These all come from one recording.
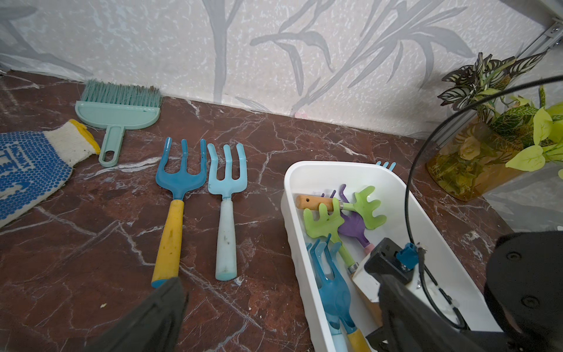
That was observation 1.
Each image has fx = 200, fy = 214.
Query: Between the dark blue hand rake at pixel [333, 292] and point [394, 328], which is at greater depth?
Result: the dark blue hand rake at pixel [333, 292]
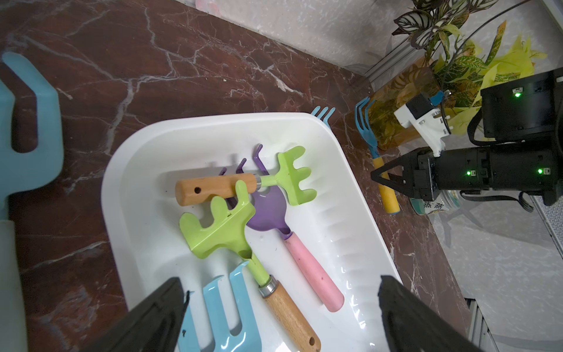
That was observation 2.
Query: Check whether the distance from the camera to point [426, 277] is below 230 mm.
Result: no
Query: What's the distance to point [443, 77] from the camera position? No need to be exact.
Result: 377 mm
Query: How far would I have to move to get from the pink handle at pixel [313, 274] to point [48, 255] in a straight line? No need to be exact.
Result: 231 mm
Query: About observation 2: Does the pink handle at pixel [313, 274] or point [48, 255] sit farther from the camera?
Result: the pink handle at pixel [313, 274]
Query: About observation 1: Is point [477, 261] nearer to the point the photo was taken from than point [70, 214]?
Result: no
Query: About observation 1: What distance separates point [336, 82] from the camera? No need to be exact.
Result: 523 mm
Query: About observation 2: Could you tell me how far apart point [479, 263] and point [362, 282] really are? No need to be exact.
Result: 522 mm
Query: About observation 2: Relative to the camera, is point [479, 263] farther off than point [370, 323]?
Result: yes
